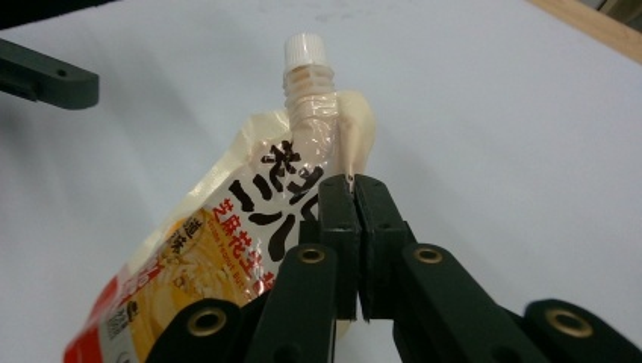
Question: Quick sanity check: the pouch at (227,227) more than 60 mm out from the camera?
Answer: yes

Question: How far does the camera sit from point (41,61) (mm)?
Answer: Its depth is about 130 mm.

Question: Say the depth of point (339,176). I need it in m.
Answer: Maybe 0.104 m.

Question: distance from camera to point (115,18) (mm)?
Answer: Estimated at 291 mm.

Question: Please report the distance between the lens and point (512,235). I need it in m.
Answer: 0.184 m or so.

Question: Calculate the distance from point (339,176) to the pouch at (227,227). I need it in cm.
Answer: About 3.9 cm, straight-line.

